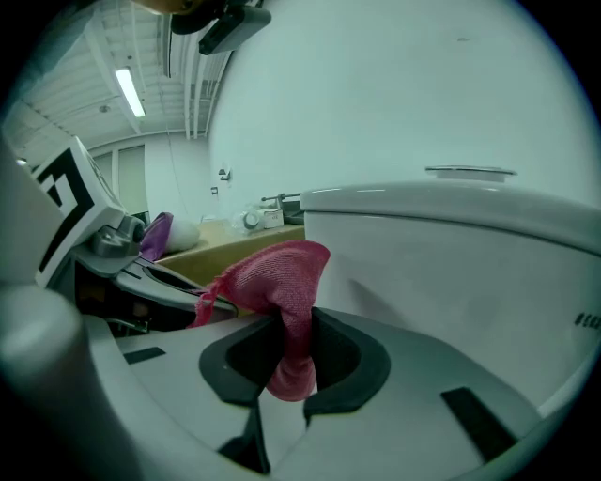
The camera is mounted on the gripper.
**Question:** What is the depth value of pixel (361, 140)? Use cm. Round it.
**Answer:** 28

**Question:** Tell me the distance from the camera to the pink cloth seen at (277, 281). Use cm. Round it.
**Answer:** 9

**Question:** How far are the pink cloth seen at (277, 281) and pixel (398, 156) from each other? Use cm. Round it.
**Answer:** 32

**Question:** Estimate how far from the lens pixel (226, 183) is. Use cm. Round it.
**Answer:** 147

